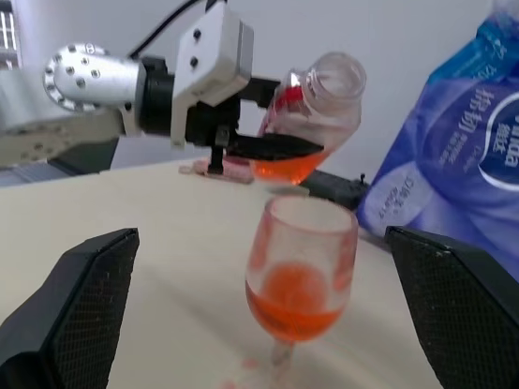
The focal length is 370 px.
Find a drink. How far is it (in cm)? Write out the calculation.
Location: (288, 307)
Endpoints: (273, 267), (311, 338)
Size in the image = √((311 - 273)² + (338 - 267)²) = 81 px
Real size ≈ 5.2 cm
Depth = focal length · real size / size in the image = 370 · 5.2 / 81 = 23.8 cm
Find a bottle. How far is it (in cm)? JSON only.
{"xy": [317, 102], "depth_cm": 23.6}
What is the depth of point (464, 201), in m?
0.471
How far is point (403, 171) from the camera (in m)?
0.536
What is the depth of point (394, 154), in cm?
55.2
